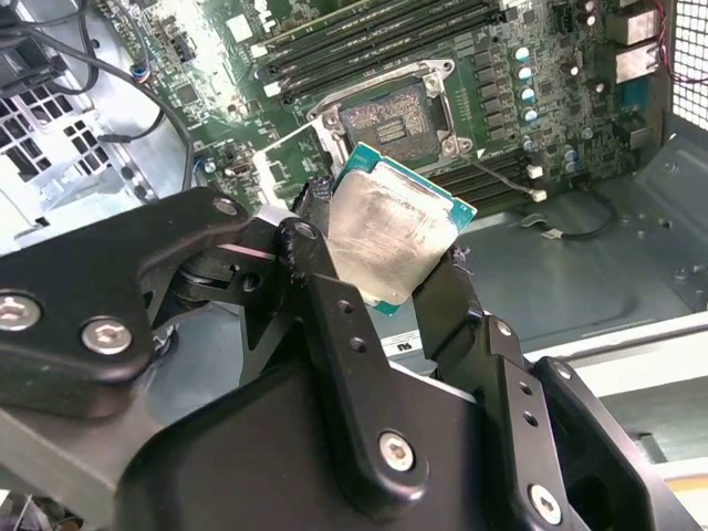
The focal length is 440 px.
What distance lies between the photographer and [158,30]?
0.273 m

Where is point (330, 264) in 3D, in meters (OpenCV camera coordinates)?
(-0.005, 0.000, 0.104)

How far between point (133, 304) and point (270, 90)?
23.9 centimetres

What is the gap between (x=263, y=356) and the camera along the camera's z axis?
3.87 inches

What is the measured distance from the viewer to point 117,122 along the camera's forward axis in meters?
0.320

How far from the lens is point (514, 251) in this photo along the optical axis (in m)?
0.309

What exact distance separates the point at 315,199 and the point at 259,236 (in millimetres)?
29

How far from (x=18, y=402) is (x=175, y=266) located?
0.037 metres

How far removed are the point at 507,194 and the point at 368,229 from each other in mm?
226

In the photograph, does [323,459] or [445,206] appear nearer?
[323,459]

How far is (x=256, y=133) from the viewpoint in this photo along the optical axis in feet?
1.019

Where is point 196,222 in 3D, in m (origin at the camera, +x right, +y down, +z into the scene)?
(-0.033, -0.009, 0.093)

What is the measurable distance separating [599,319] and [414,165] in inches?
6.25

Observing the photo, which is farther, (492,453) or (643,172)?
(643,172)

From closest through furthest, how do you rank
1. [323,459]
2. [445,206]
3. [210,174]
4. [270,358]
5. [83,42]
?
[323,459], [270,358], [445,206], [83,42], [210,174]

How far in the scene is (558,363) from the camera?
0.369 feet

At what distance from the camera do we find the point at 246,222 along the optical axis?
105 millimetres

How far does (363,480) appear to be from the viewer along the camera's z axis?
57 millimetres

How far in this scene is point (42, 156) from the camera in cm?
27.1

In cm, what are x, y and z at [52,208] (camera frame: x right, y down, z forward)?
(-17.9, -3.3, 26.0)

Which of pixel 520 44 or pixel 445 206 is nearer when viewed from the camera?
pixel 445 206

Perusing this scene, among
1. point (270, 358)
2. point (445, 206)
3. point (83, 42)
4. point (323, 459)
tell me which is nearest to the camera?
point (323, 459)

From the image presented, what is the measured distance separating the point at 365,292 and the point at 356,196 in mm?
36
